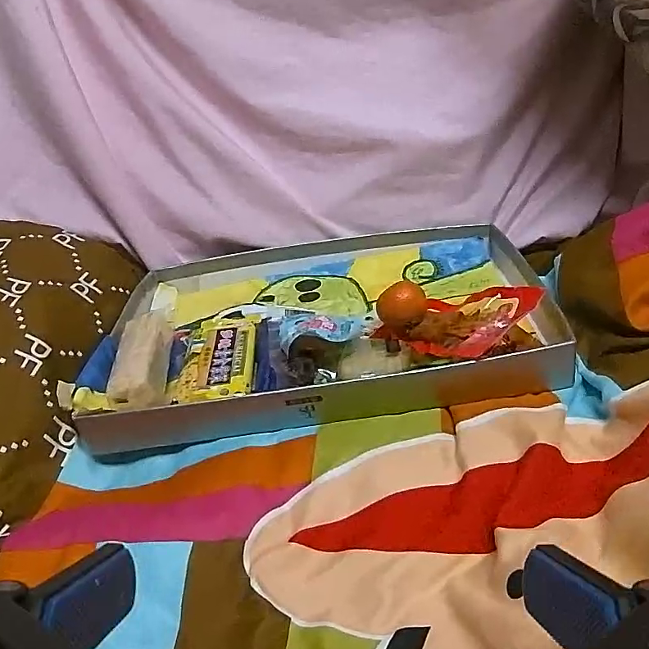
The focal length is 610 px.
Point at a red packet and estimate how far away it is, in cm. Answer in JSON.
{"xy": [477, 324], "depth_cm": 41.4}
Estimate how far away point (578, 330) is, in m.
0.436
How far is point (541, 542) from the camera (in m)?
0.295
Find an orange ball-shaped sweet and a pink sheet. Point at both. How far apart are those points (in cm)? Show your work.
Orange ball-shaped sweet: at (401, 303), depth ≈ 43.9 cm
Pink sheet: at (243, 39), depth ≈ 55.5 cm
Offset in the image plane ≈ 34.1 cm
Depth offset = 55.5 − 43.9 = 11.6 cm
Distance = √(offset in the image plane² + depth offset²) = √(34.1² + 11.6²) = 36.0 cm
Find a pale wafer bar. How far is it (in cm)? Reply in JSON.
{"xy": [141, 359], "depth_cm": 43.8}
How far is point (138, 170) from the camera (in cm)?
58.6
